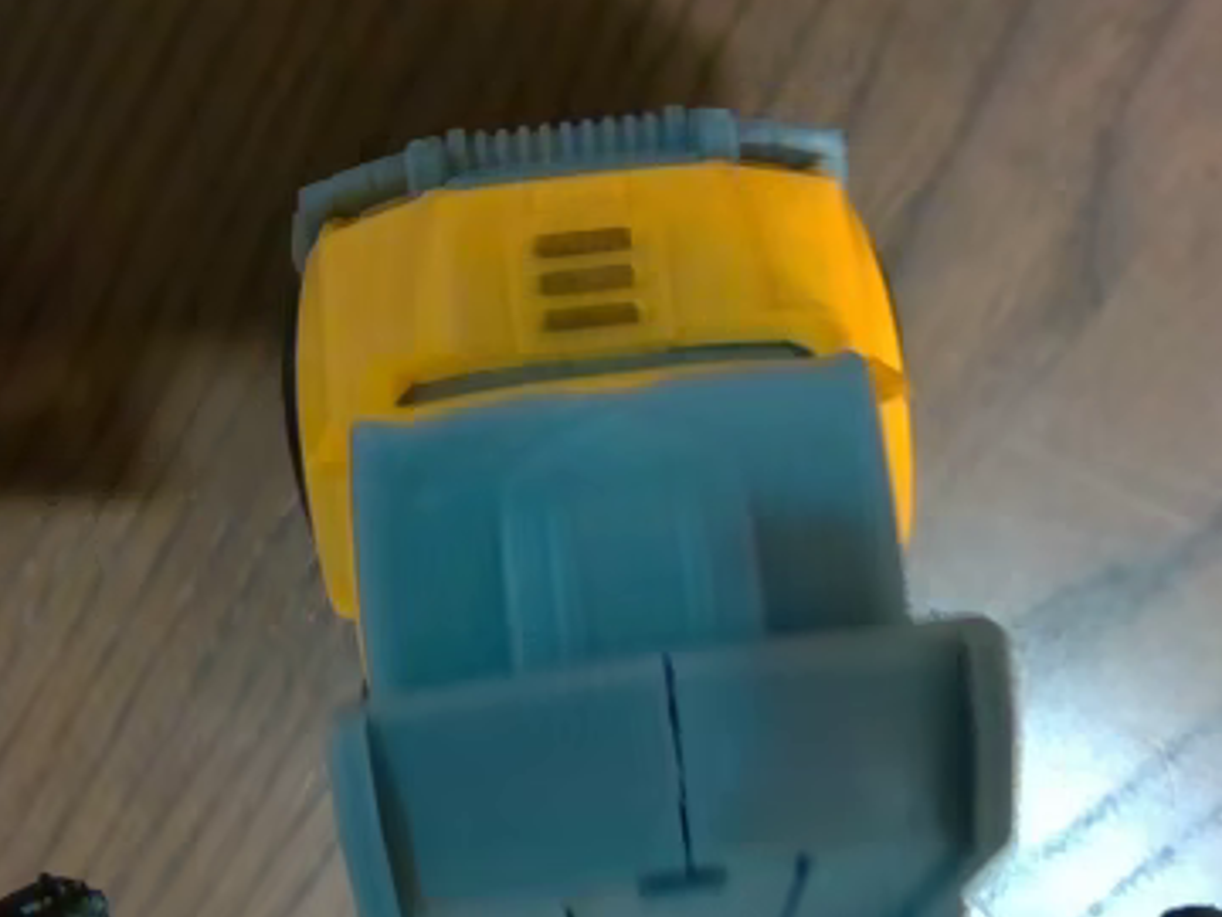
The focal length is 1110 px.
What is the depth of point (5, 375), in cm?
13.4
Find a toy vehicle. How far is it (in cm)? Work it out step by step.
Location: (673, 748)
Opposite edges: (365, 700), (996, 629)
Span in the image = √((996 − 365)² + (700 − 629)²) = 635 px
True span ≈ 4.1 cm
Depth = focal length × true span ÷ span in the image = 1110 × 4.1 ÷ 635 = 7.2 cm
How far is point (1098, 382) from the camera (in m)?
0.14
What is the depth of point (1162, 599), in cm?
15.3
